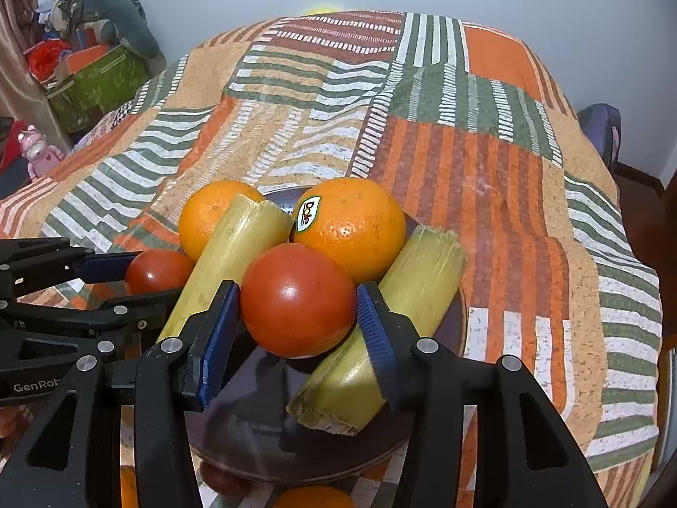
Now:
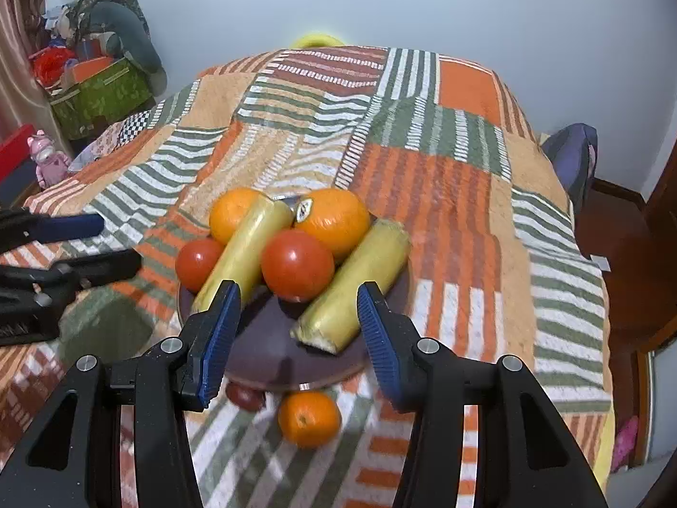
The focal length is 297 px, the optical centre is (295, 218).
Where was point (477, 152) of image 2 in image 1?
[523, 130]
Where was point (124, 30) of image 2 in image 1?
[119, 17]
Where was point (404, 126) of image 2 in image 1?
[433, 97]
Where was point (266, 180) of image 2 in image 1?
[262, 167]
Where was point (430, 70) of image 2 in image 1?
[454, 36]
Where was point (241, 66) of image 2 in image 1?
[234, 36]
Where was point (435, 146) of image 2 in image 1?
[474, 122]
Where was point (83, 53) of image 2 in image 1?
[77, 43]
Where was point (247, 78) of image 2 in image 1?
[240, 48]
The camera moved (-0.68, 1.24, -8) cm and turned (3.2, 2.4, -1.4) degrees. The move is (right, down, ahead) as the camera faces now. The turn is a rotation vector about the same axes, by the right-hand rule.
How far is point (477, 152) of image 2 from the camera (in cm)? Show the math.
Same point in image 1: (523, 130)
Lens distortion: too large to triangulate
Depth ≈ 32.0 cm
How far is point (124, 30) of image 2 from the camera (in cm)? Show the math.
Same point in image 1: (119, 17)
Lens distortion: too large to triangulate
Depth ≈ 108.0 cm
